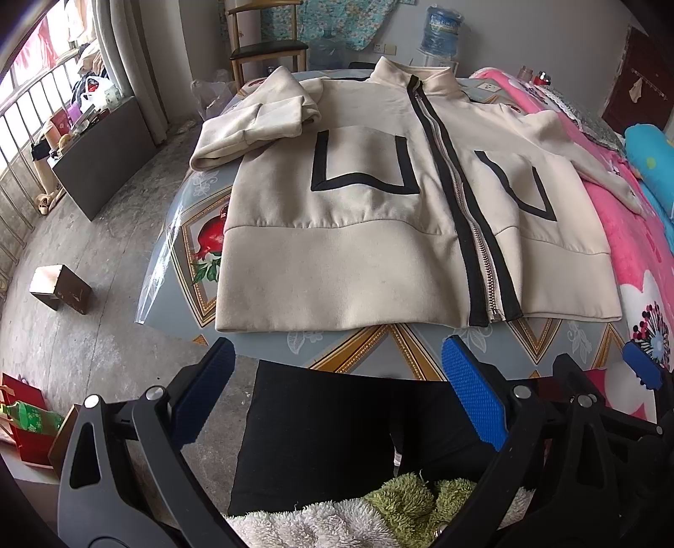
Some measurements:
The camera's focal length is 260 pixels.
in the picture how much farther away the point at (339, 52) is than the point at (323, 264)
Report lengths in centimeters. 112
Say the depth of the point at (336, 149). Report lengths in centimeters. 28
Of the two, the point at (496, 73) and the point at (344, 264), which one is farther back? point at (496, 73)
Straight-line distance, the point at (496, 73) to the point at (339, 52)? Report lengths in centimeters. 125
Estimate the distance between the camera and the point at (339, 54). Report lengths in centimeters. 134
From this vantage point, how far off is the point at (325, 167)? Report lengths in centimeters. 27
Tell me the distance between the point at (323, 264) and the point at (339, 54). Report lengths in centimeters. 186
